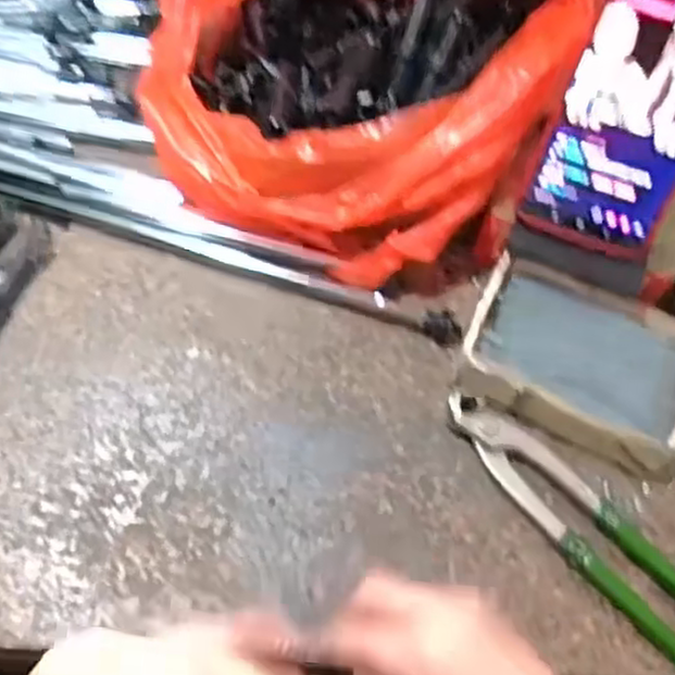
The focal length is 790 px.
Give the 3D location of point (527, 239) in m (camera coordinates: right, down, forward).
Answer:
(0.114, -0.059, 0.488)

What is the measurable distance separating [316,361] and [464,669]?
0.659ft

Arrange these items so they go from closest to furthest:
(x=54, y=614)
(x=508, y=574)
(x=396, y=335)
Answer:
(x=54, y=614)
(x=508, y=574)
(x=396, y=335)

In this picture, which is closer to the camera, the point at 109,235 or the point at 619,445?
the point at 619,445

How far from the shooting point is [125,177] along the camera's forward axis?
1.703 ft

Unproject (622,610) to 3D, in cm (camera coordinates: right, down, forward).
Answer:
(14.7, 14.2, 41.9)

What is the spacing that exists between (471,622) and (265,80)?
0.341 metres

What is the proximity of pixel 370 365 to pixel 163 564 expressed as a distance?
16.7cm

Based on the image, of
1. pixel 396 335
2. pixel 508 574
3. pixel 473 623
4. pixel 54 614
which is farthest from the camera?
pixel 396 335

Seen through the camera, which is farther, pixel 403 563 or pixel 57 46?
pixel 57 46

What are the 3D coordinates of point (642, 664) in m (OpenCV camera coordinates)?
(0.153, 0.166, 0.407)

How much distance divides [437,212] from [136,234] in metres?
0.193

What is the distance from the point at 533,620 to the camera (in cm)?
41.9

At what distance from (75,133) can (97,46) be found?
0.078 m

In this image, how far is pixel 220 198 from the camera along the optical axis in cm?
47.2

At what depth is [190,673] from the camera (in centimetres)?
24.4

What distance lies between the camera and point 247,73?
49.7 cm

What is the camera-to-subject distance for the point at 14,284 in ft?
1.544

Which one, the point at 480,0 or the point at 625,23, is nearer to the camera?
the point at 625,23

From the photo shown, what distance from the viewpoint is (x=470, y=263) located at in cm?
52.1

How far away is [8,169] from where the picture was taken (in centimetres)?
49.6

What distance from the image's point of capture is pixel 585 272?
1.579 ft

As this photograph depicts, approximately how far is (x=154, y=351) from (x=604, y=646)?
0.293 metres
